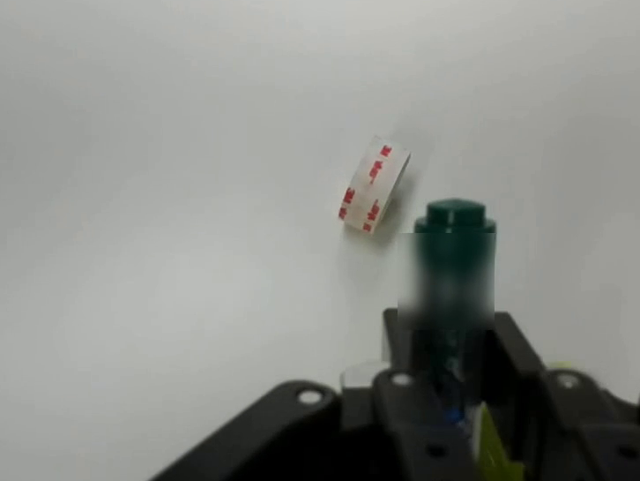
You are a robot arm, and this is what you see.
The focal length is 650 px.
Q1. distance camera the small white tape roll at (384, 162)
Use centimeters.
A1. Around 29.2 centimeters.

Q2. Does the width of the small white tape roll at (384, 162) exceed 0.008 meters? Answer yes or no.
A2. yes

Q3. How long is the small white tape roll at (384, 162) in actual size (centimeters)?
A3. 4.3 centimeters end to end.

